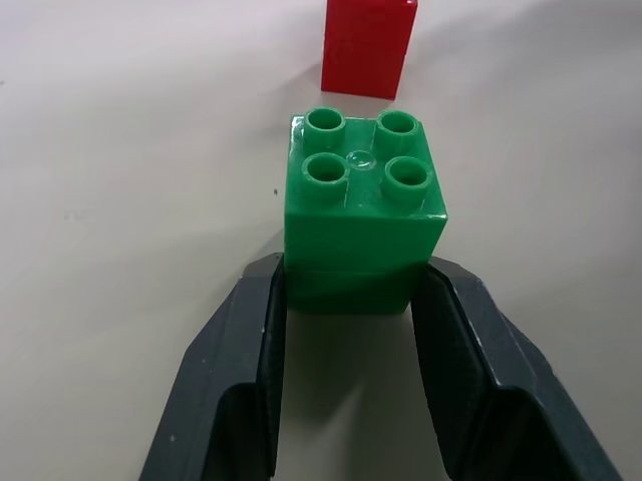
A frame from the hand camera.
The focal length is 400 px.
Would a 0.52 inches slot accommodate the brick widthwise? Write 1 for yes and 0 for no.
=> 0
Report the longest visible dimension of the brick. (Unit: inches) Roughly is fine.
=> 2 inches
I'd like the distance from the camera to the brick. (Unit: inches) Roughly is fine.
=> 3 inches
